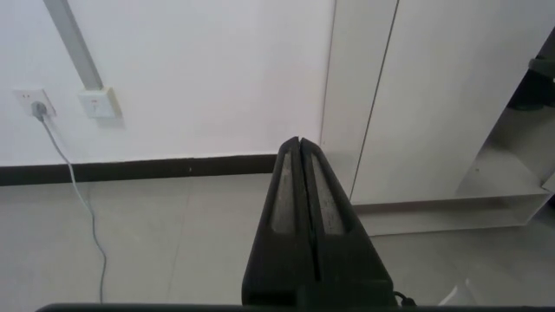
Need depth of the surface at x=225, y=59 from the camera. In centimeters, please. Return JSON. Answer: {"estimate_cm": 62}
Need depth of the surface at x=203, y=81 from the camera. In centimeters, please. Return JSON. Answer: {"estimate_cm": 65}
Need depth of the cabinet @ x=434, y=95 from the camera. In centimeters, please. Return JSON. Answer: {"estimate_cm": 44}
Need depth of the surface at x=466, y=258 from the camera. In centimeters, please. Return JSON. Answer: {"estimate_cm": 66}
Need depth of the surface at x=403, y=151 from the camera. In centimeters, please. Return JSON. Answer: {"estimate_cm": 51}
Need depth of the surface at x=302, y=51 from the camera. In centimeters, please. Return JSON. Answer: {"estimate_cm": 63}
